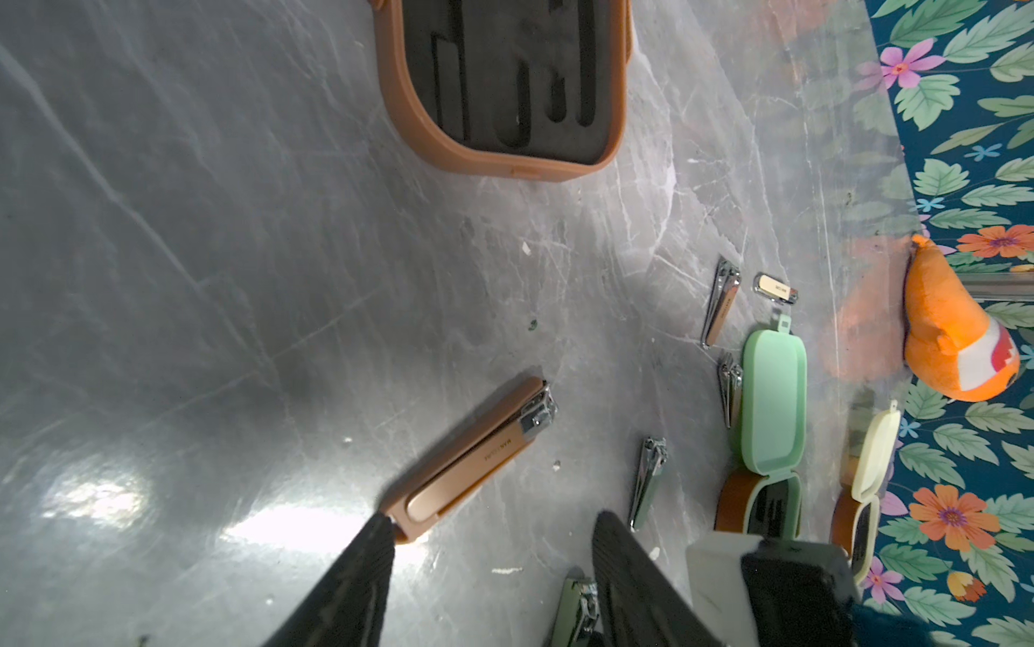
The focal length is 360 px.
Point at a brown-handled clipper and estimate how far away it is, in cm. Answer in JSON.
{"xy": [447, 479], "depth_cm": 14.2}
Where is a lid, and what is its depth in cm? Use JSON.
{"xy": [773, 353], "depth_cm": 30.9}
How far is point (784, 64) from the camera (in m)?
0.28
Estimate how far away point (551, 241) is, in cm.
17.1
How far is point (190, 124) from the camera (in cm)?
10.0
